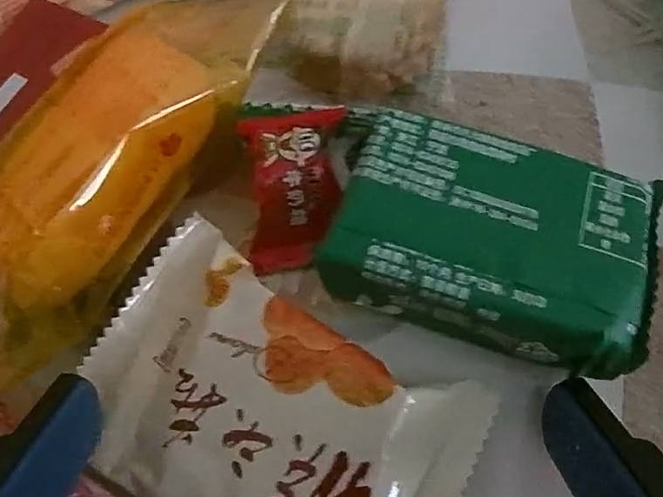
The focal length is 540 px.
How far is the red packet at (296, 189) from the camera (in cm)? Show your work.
Physical span ≈ 3.9 cm
Endpoints: (291, 113), (303, 267)
Span in the image = sqrt((303 - 291)^2 + (267 - 113)^2) = 154 px
Depth = focal length * physical span / span in the image = 540 * 3.9 / 154 = 13.7 cm
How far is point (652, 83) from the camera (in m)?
0.14
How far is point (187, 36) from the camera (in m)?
0.12
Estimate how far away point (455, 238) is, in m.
0.10
